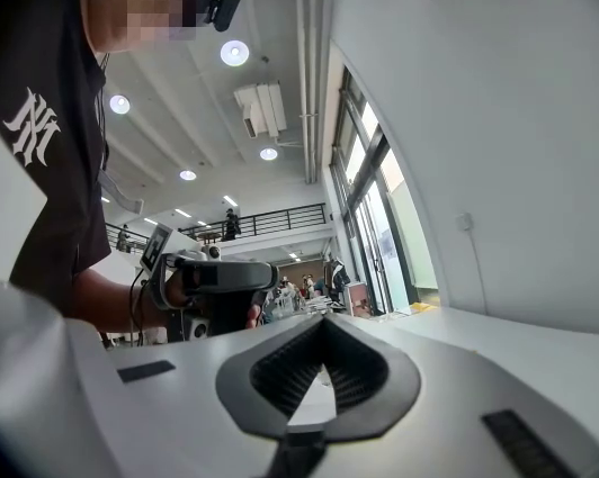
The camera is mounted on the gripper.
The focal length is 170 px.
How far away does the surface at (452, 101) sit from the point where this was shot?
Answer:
50 cm.
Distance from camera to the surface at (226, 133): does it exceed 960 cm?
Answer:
No.
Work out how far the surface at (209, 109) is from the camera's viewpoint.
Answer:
356 cm.
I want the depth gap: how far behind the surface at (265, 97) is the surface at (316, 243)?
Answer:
294 cm.
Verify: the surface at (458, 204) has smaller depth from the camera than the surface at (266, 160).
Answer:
Yes.
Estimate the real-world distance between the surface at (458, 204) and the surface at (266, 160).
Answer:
616 cm.
